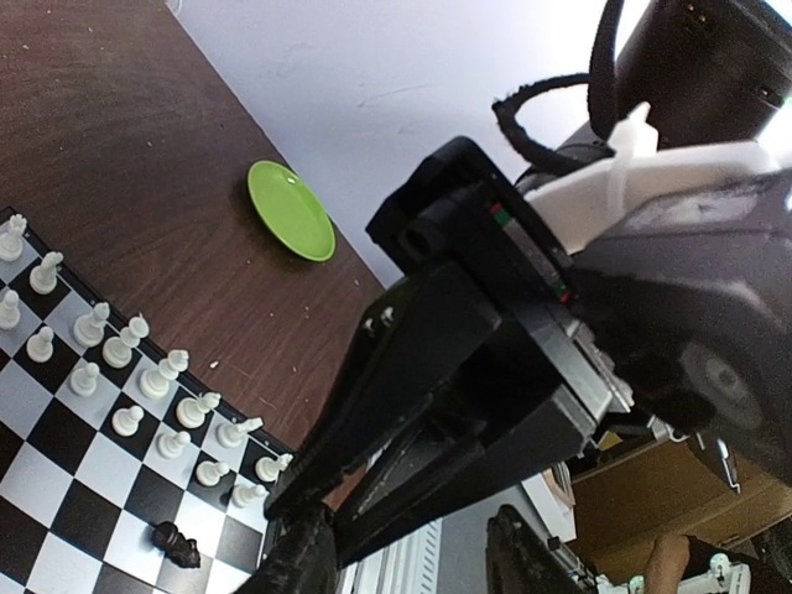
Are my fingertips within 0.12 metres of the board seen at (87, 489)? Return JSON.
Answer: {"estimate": false}
